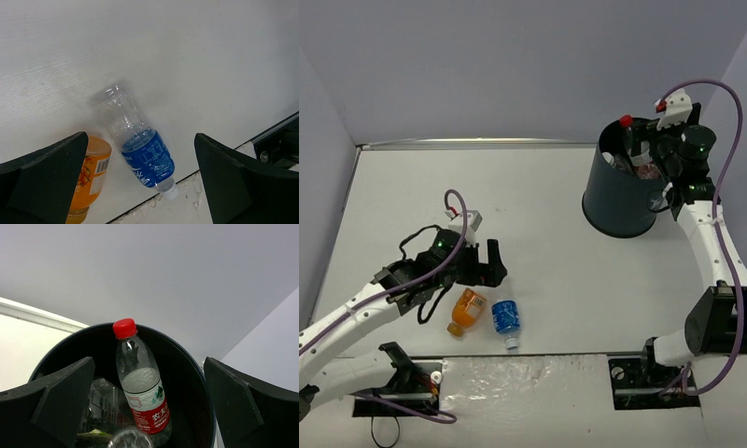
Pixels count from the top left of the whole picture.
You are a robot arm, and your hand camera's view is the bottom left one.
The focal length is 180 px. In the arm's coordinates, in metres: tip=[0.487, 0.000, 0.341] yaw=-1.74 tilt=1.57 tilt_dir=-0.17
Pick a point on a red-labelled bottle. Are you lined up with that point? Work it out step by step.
Red-labelled bottle: pixel (142, 392)
Going straight down, the gripper lands at: (117, 423)
Gap right in the picture ~ 0.024 m
Gap up in the picture ~ 0.030 m
Picture right, in the arm's axes = (cos(yaw), sin(yaw)) = (cos(-1.74), sin(-1.74)) = (-0.168, -0.986)
Picture up, in the arm's axes = (-sin(yaw), cos(yaw)) = (0.986, -0.168)
Move = gap right * picture right + gap up * picture up = 0.024 * (-0.168, -0.986) + 0.030 * (0.986, -0.168) = (0.026, -0.029) m
New position = tip + move = (0.487, 0.000) + (0.026, -0.029) = (0.513, -0.029) m
Length of the move = sqrt(0.026**2 + (-0.029)**2) = 0.039 m
Lined up (within 0.02 m)? 0.039 >= 0.02, so no
